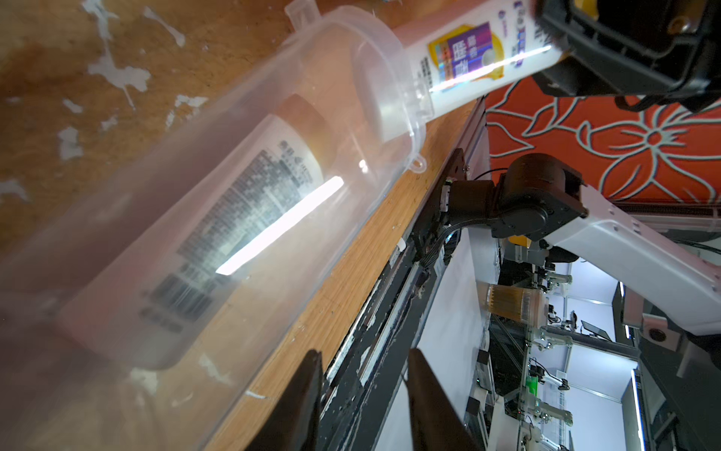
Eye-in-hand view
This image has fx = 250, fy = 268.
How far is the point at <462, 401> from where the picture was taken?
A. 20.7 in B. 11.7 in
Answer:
A
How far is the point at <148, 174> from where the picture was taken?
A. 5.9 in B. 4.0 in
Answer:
B
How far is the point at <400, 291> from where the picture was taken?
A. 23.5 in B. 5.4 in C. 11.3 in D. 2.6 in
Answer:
C
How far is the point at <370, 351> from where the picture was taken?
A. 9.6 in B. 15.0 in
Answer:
A
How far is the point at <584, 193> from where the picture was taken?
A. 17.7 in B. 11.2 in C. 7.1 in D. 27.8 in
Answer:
B
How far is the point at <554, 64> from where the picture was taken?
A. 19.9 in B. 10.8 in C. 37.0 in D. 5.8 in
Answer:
D
